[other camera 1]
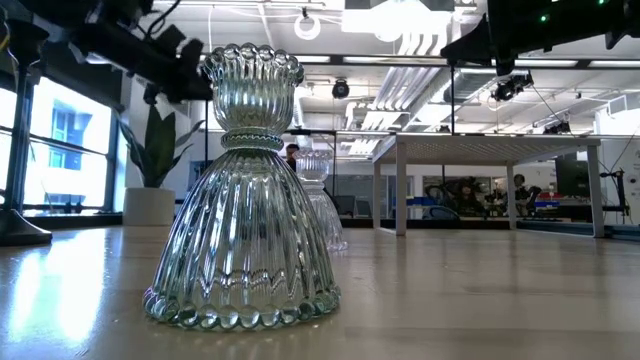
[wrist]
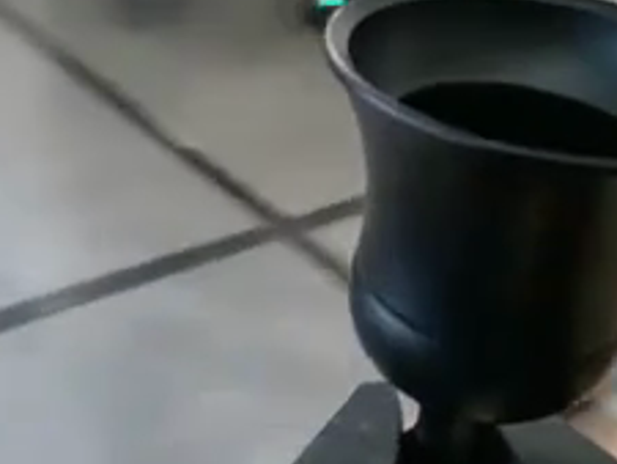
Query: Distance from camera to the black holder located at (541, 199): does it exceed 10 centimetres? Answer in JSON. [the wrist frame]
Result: {"estimate": false}
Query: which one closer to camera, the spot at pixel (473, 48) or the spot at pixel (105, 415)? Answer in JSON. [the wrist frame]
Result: {"estimate": "spot at pixel (473, 48)"}
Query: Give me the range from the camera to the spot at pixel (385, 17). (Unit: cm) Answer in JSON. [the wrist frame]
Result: {"estimate_cm": 9}
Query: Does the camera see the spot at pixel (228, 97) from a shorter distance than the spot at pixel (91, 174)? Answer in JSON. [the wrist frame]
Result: {"estimate": false}
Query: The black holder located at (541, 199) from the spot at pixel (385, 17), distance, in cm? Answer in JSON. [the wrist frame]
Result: {"estimate_cm": 3}
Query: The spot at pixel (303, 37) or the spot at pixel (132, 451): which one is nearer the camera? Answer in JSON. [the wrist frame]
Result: {"estimate": "spot at pixel (132, 451)"}
